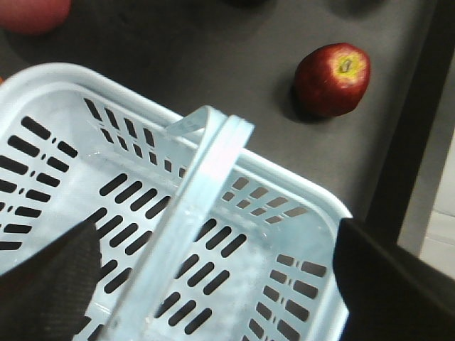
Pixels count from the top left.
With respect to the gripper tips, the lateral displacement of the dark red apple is 5 in to the right.
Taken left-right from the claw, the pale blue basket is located 4 in to the left.
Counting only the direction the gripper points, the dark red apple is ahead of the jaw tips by 10 in.
